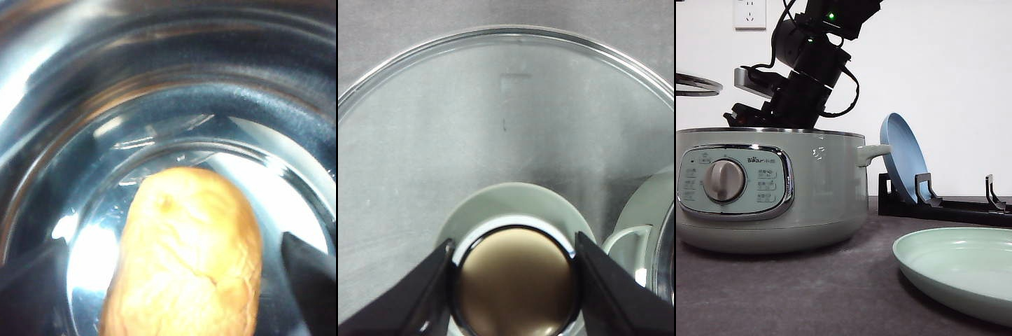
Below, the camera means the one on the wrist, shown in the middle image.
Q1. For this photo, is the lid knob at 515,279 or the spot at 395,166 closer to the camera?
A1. the lid knob at 515,279

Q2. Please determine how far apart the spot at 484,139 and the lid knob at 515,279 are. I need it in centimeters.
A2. 32.1 cm

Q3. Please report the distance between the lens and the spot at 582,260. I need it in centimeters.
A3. 9.6 cm

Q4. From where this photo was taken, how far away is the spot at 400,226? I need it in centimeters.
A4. 39.5 cm

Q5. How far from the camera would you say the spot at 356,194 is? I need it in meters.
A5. 0.407 m

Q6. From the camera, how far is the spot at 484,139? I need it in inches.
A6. 16.0 in

